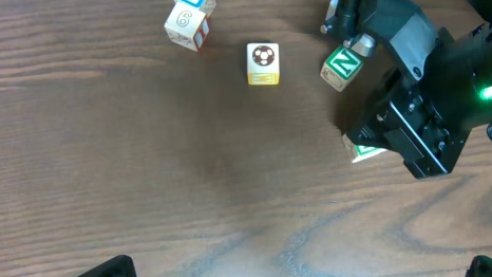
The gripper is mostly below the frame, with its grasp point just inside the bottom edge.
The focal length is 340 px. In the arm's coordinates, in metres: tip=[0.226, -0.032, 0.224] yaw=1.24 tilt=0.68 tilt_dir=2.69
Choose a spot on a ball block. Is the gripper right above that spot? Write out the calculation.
Ball block: pixel (341, 68)
Going straight down, the gripper lands at: (271, 245)
Offset right in the picture: about 0.061 m
Offset up in the picture: about 0.167 m
Picture right, in the arm's axes = (cos(yaw), sin(yaw)) = (cos(1.24), sin(1.24)) = (0.325, 0.946)
Picture up, in the arm's axes = (-sin(yaw), cos(yaw)) = (-0.946, 0.325)
Move = offset right * picture right + offset up * picture up = 0.061 * (0.325, 0.946) + 0.167 * (-0.946, 0.325) = (-0.138, 0.112) m
Target = tip + move = (0.226, -0.032) + (-0.138, 0.112) = (0.088, 0.080) m
Length of the move = sqrt((-0.138)^2 + 0.112^2) = 0.178 m
Lined up (within 0.02 m)? 0.178 >= 0.02, so no
